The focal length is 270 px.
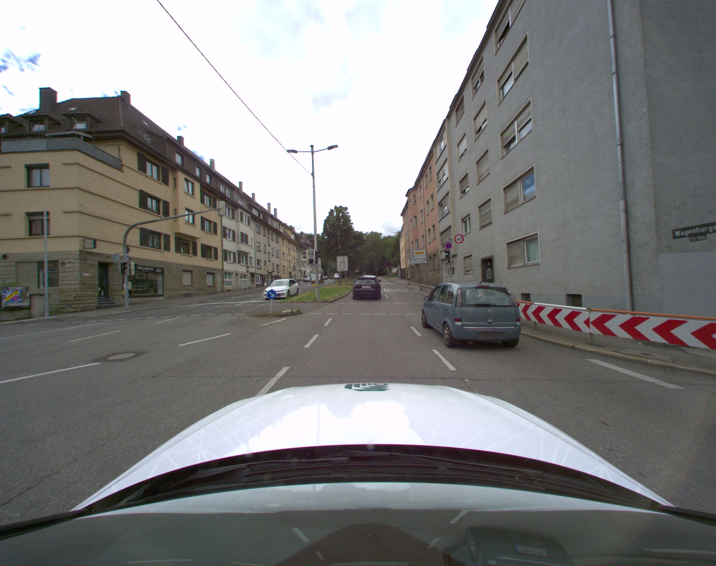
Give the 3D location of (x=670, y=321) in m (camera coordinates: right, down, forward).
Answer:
(6.17, 0.79, 5.38)

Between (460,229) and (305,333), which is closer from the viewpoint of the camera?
(305,333)

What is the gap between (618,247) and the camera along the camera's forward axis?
24.2 ft

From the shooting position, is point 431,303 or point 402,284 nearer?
point 431,303

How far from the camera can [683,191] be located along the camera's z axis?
6399 millimetres

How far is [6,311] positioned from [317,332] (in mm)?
18224

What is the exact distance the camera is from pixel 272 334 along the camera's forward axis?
7.90 metres

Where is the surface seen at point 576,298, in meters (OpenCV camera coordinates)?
(7.28, 0.59, 9.13)

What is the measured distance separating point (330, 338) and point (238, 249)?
1362 inches

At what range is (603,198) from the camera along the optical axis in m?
7.78

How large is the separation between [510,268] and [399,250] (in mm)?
63058

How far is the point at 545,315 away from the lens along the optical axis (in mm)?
7593

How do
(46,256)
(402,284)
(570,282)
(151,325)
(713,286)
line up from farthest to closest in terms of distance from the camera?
1. (402,284)
2. (46,256)
3. (151,325)
4. (570,282)
5. (713,286)

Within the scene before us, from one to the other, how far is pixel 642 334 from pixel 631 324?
0.25 m

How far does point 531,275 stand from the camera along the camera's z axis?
37.1 feet

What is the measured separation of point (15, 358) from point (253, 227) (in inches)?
1568

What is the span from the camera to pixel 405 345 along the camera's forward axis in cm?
674

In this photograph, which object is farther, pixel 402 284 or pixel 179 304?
pixel 402 284

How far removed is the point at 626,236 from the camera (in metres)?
7.08

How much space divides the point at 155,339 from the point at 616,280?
12.8 meters

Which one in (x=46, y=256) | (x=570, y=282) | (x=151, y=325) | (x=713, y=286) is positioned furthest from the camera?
(x=46, y=256)

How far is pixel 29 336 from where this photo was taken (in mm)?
8859

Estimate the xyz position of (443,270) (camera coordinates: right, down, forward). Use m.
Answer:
(7.29, -0.94, 24.19)
